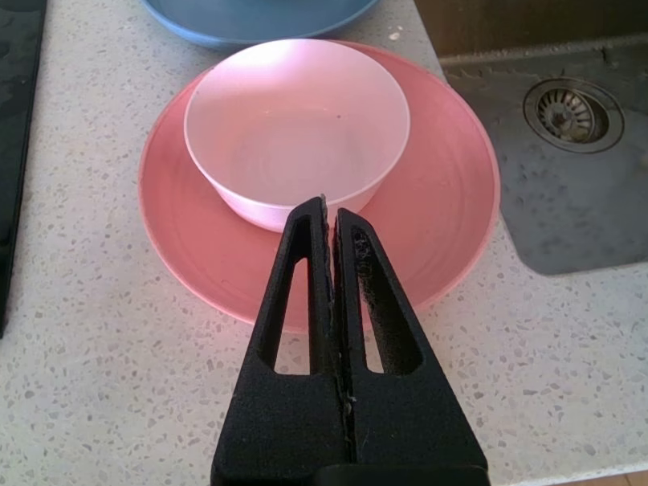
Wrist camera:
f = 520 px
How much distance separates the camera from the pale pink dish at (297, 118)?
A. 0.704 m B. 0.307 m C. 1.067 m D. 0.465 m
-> B. 0.307 m
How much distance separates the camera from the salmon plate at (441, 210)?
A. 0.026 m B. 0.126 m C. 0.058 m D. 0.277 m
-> D. 0.277 m
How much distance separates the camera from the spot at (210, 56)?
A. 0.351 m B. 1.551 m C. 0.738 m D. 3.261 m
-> A. 0.351 m
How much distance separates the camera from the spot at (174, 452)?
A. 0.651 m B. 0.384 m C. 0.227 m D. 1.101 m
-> C. 0.227 m
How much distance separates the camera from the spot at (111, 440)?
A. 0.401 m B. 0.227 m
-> B. 0.227 m
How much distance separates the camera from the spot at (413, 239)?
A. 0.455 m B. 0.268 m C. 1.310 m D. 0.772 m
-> B. 0.268 m
